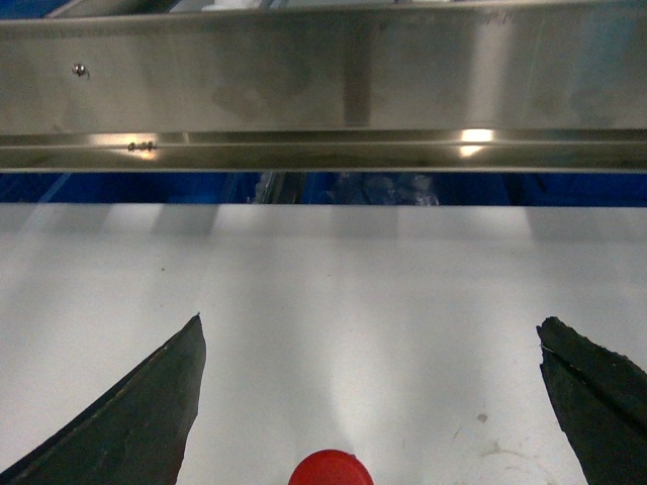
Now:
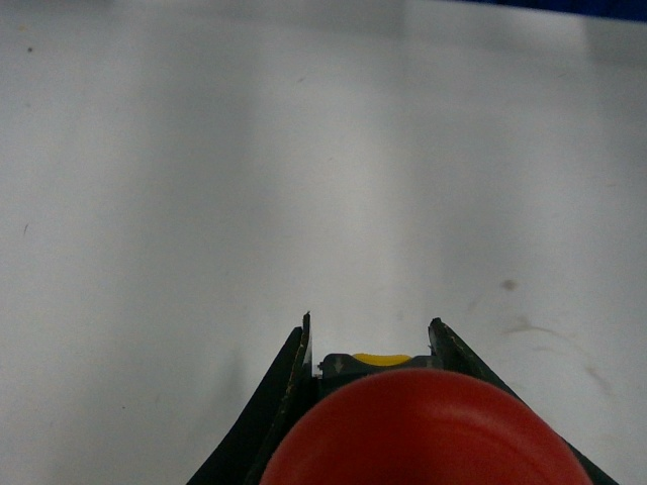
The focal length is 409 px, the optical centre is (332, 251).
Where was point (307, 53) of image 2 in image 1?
[333, 255]
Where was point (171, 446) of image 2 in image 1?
out of view
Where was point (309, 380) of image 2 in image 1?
on the gripper
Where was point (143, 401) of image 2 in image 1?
out of view
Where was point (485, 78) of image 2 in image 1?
[457, 261]
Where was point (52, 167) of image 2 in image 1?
hidden
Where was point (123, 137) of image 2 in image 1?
[217, 324]
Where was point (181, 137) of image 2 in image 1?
[253, 321]
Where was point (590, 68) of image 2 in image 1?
[535, 245]
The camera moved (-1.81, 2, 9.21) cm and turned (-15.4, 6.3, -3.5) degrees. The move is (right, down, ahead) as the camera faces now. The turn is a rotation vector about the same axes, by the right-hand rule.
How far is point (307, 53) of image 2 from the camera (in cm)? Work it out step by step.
In image 1: (333, 255)
Lens distortion: small
Corrected for the turn = (333, 255) rotated by (15.4, -6.3, 3.5) degrees = (290, 141)
Parallax in y = 141 - 53 = 88 px
Pixels from centre = 141 - 251 = -110 px
Depth = (focal length * move down - pixels from centre * move ahead) / parallax = (409 * 2 - (-110) * 9.21) / 88 = (818 - (-1013.1)) / 88 = 1831.1 / 88 = 20.8 cm
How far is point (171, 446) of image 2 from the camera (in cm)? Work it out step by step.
In image 1: out of view, so can't triangulate
Depth by eye ≈ 13.7 cm
